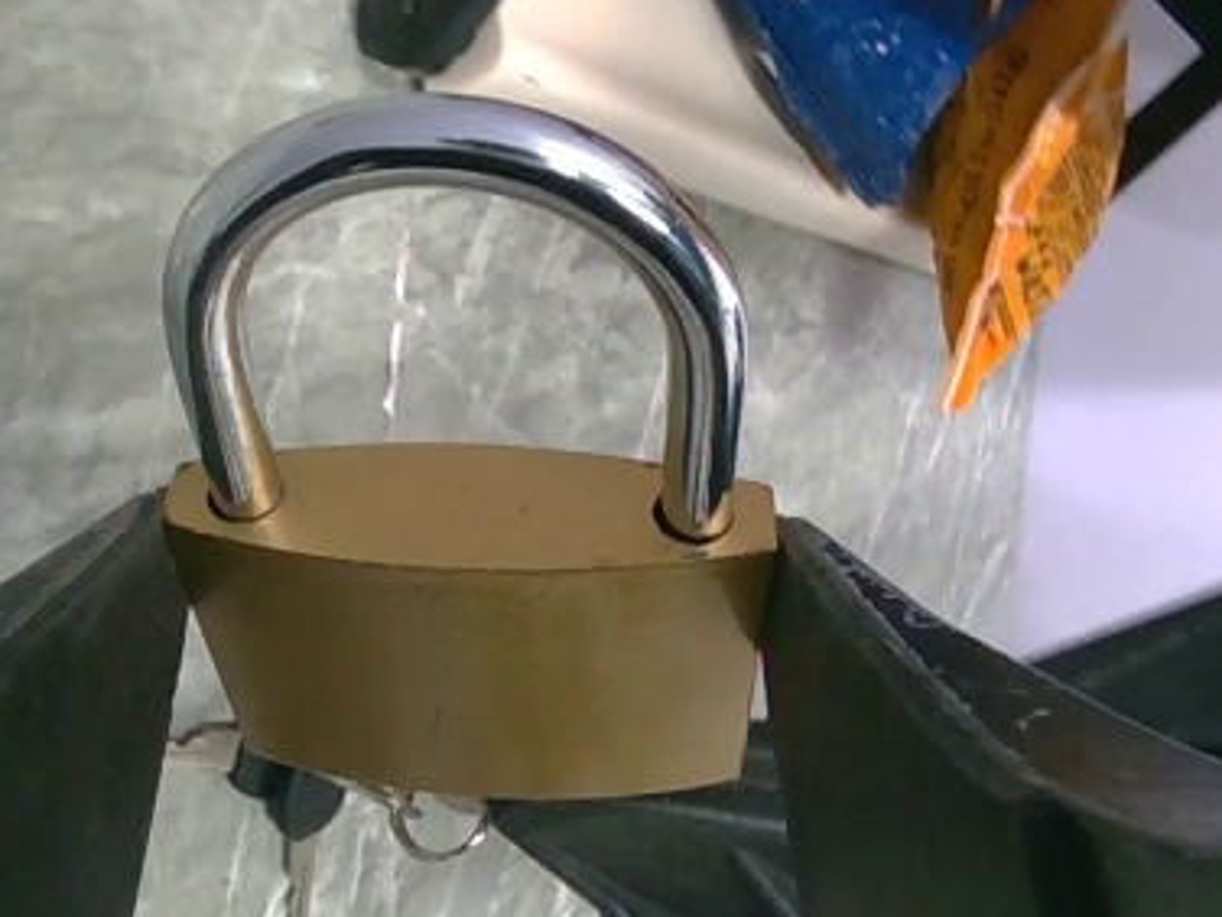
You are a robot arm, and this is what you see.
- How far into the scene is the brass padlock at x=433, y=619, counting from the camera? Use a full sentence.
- The depth of the brass padlock at x=433, y=619 is 12.7 centimeters.
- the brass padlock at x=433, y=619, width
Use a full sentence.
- To grasp the brass padlock at x=433, y=619, the gripper must open about 5.4 centimeters.
